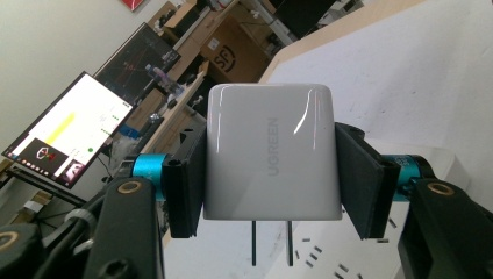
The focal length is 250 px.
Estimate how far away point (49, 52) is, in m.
2.57
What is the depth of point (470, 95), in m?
0.21
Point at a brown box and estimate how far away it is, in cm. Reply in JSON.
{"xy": [238, 59], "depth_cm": 261.3}
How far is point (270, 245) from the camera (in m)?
0.27
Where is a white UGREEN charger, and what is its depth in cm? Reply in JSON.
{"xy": [272, 179], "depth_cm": 8.0}
